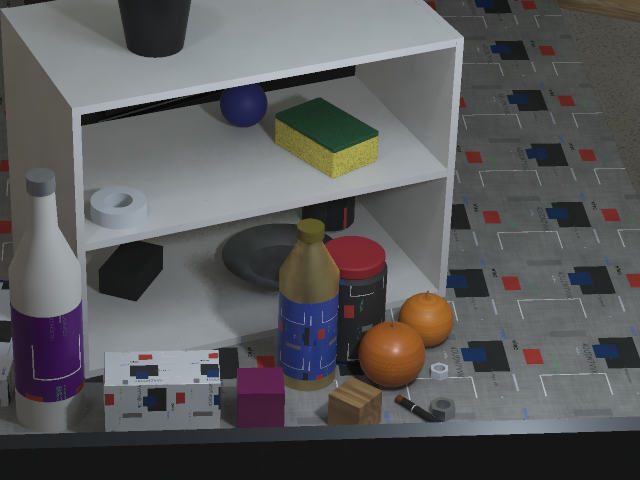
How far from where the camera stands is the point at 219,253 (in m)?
2.62

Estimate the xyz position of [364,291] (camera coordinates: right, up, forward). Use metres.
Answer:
(0.050, -0.058, 2.390)

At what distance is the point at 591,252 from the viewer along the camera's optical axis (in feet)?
8.74

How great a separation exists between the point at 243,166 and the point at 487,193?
44.0cm

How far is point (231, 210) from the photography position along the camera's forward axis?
7.812 ft

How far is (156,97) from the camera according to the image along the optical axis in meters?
2.26

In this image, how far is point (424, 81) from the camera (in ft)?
8.14

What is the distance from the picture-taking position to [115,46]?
2.34 metres

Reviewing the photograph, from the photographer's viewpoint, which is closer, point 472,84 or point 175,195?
point 175,195

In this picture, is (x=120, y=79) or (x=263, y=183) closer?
(x=120, y=79)

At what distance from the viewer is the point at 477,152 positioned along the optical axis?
113.05 inches

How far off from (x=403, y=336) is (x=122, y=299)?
0.36m

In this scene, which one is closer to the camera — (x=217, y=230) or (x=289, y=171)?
(x=289, y=171)

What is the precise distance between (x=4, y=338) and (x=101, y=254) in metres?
0.24

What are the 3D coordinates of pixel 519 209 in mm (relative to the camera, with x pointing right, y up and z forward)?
(257, 39, 2748)

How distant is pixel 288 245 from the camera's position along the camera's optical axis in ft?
8.64

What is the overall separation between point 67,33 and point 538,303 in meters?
0.65
